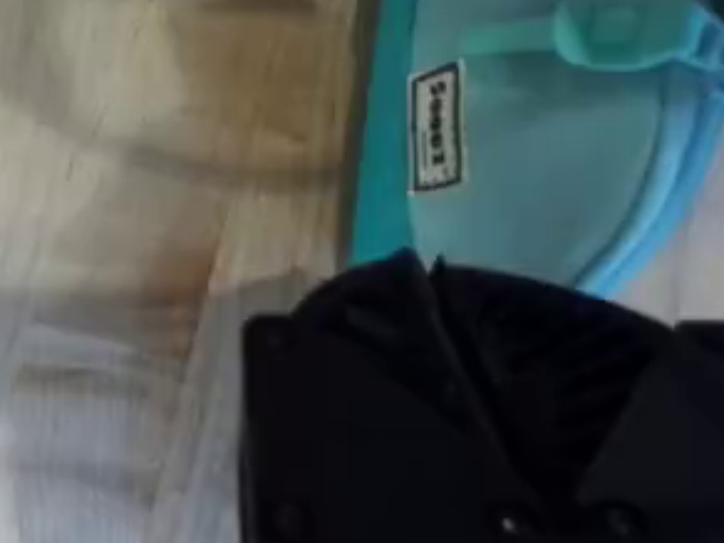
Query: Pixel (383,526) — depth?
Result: Roughly 12.3 cm from the viewpoint.
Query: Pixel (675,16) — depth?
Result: Roughly 19.4 cm from the viewpoint.
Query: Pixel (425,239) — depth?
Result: Roughly 24.2 cm from the viewpoint.
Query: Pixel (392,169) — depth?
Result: Roughly 25.9 cm from the viewpoint.
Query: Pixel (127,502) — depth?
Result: Roughly 24.2 cm from the viewpoint.
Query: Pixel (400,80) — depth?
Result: Roughly 26.4 cm from the viewpoint.
